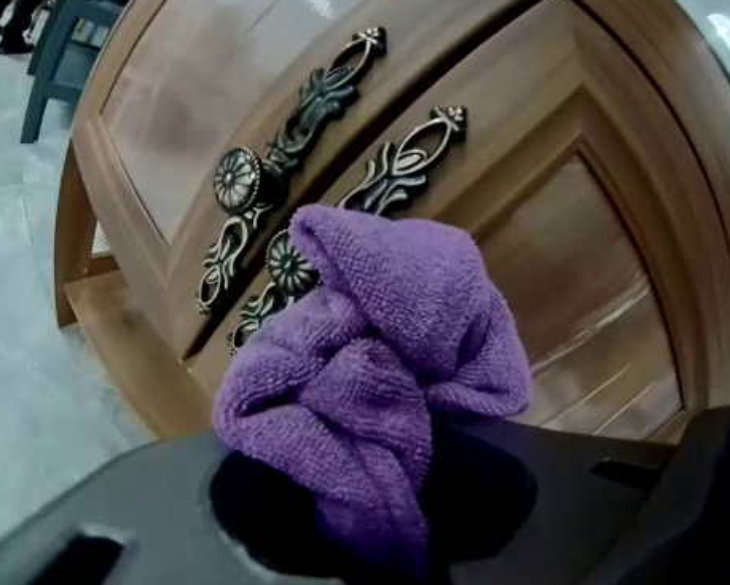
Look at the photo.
The estimated depth of point (251, 295) from the camera is 10.2 cm.
In this image, the depth of the cloth at (370, 353) is roughly 6.9 cm.
In camera coordinates, point (413, 243) has a depth of 7.1 cm.
